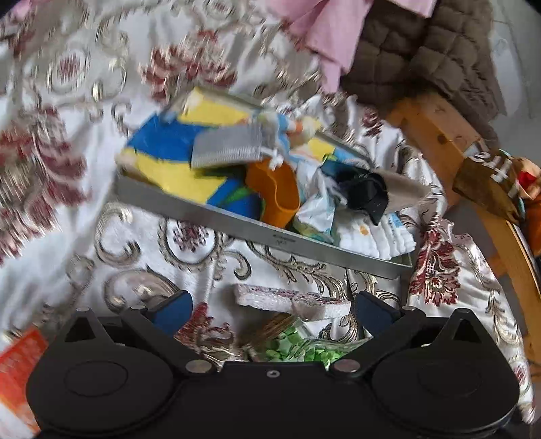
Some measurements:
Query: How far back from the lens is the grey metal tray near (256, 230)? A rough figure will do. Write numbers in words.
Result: twenty-four centimetres
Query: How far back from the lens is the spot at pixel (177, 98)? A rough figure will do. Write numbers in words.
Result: thirty-one centimetres
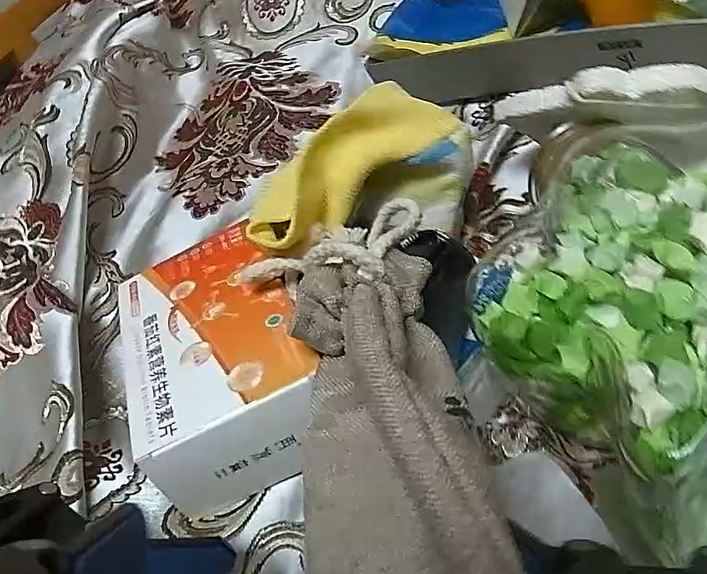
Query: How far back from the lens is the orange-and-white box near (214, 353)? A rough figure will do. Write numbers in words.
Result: twenty-three centimetres
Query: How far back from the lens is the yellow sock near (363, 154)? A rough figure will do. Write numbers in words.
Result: twenty-four centimetres
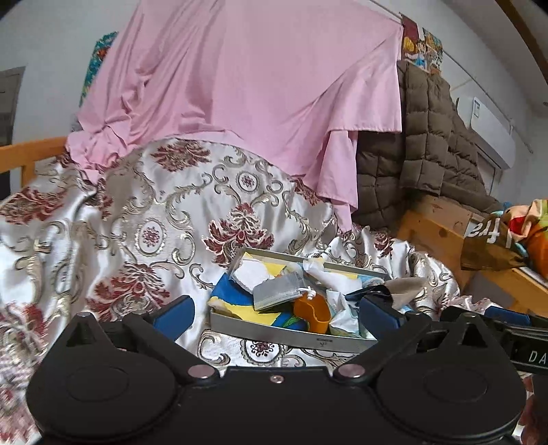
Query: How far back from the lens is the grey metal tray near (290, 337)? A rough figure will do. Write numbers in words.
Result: thirty-five centimetres
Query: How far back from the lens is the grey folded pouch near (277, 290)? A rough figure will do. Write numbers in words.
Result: forty-two centimetres
